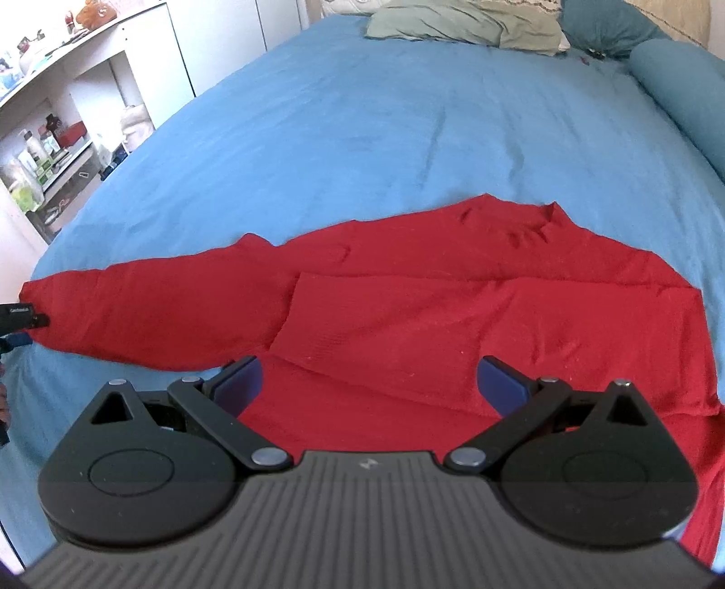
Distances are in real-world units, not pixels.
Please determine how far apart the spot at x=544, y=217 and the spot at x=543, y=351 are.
Best guess: 16.2cm.
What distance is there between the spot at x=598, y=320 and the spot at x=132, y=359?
Looks like 39.7cm.
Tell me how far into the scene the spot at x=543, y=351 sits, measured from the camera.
Its depth is about 22.0cm.
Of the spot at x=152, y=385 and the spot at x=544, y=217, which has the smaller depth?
The spot at x=152, y=385 is nearer.
